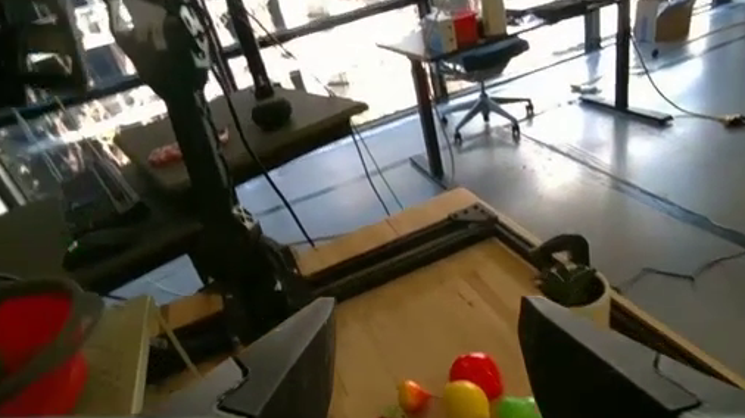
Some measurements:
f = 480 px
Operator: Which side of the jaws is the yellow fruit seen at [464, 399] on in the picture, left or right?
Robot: right
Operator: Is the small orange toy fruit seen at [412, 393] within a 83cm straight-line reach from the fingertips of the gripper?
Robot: Yes.
